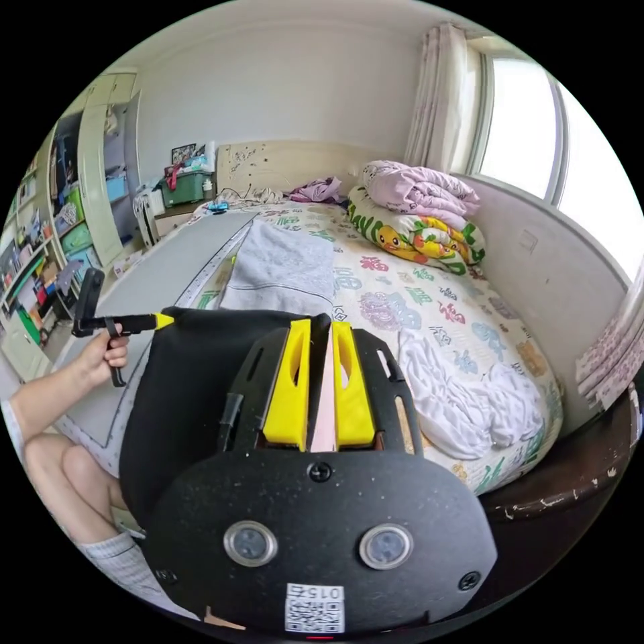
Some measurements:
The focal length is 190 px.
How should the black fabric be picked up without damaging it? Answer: Pinch it gently near an edge or corner and lift slowly so it doesn't stretch or snag.
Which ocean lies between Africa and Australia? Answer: The Indian Ocean lies between Africa and Australia.
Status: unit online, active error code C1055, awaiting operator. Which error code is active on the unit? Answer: The active error code is C1055.
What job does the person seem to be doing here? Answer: Handling or folding clothes
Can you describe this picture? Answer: A wide-angle view of a bedroom shows hand-held grippers with yellow tips near black fabric, in front of a bed with a patterned cover, loose clothes and folded bedding, with shelves on the left and a window on the right.
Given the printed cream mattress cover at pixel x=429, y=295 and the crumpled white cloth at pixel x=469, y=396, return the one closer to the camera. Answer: crumpled white cloth
